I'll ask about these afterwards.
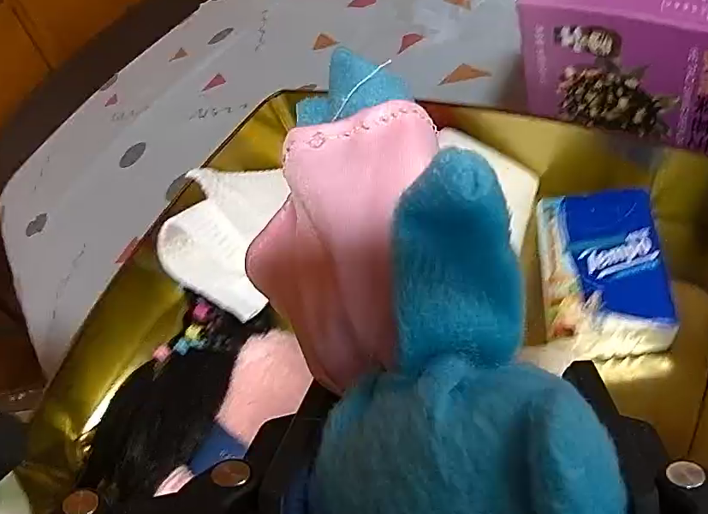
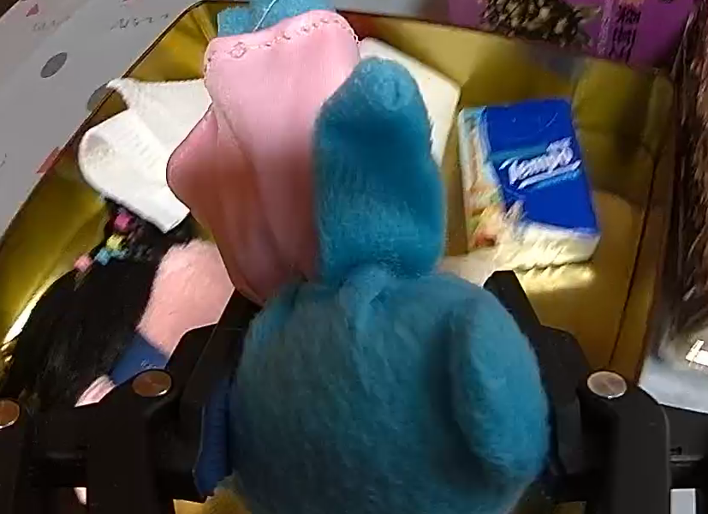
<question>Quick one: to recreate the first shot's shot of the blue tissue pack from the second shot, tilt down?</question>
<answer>no</answer>
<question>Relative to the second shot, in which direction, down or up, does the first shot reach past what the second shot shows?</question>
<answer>up</answer>
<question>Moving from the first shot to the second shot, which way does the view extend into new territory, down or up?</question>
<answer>down</answer>
